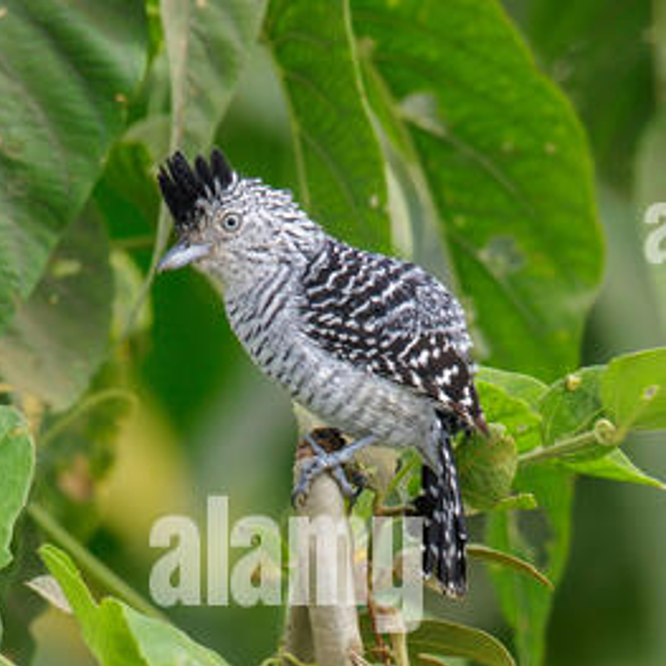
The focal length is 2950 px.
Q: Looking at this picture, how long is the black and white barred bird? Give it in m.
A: 0.177m or so.
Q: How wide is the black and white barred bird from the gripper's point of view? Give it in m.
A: 0.062m or so.
